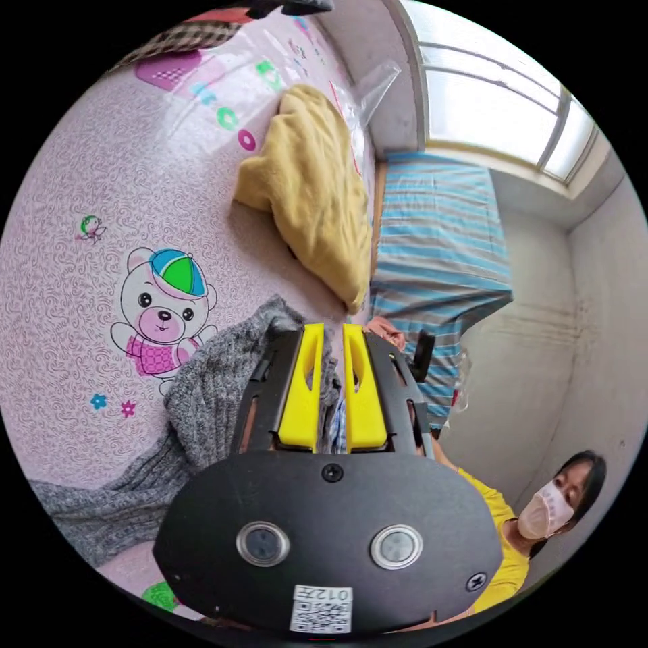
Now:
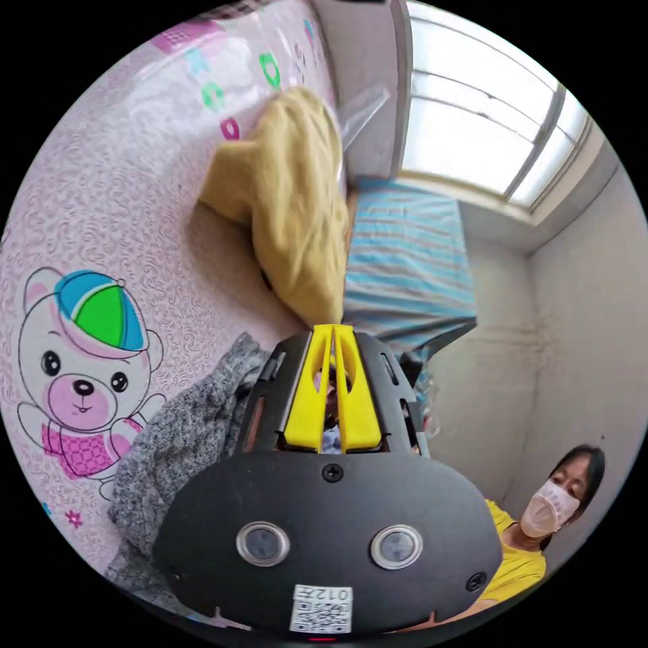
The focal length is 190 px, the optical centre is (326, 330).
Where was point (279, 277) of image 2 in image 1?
[299, 249]
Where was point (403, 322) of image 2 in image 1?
[436, 293]
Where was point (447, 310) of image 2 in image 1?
[481, 282]
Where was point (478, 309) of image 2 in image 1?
[514, 284]
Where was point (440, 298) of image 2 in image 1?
[473, 269]
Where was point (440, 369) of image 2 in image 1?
[473, 343]
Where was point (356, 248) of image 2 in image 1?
[387, 220]
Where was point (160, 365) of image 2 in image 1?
[214, 306]
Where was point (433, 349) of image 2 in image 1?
[467, 322]
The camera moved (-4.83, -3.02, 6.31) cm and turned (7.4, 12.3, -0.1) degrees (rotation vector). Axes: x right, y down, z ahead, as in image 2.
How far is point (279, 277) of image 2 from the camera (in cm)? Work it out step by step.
Match in image 1: (299, 249)
Lens distortion: small
Without the rotation = (299, 249) rotated by (-7.4, -12.3, 0.1) degrees = (258, 273)
Parallax in x = 258 - 279 = -21 px
Pixels from centre = 258 - 326 = -68 px
Depth = (focal length * move right - pixels from centre * move ahead) / parallax = (190 * (-4.83) - (-68) * 6.31) / (-21) = (-917.7 - (-429.08)) / (-21) = -488.62 / (-21) = 23.3 cm
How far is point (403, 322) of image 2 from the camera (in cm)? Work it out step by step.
Match in image 1: (436, 293)
Lens distortion: too large to triangulate
Depth by eye: about 117.3 cm
